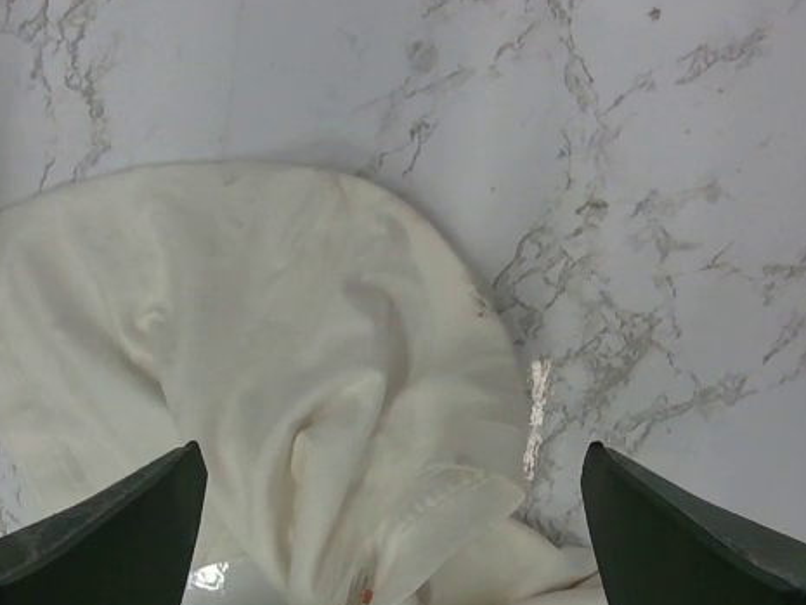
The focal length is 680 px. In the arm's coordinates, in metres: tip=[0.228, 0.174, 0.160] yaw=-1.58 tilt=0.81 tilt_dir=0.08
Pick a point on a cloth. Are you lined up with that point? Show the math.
Cloth: at (276, 316)
Spot straight below the gripper: (425, 396)
Offset right in the picture ≈ -0.066 m
Offset up in the picture ≈ 0.035 m
Picture right, in the arm's axes = (cos(yaw), sin(yaw)) = (cos(-1.58), sin(-1.58)) = (-0.009, -1.000)
Picture up, in the arm's axes = (-sin(yaw), cos(yaw)) = (1.000, -0.009)
Move = offset right * picture right + offset up * picture up = -0.066 * (-0.009, -1.000) + 0.035 * (1.000, -0.009) = (0.036, 0.066) m
Target = tip + move = (0.228, 0.174) + (0.036, 0.066) = (0.264, 0.240) m
Distance to move = sqrt(0.036^2 + 0.066^2) = 0.075 m
Lined up (within 0.02 m)? 0.075 >= 0.02, so no
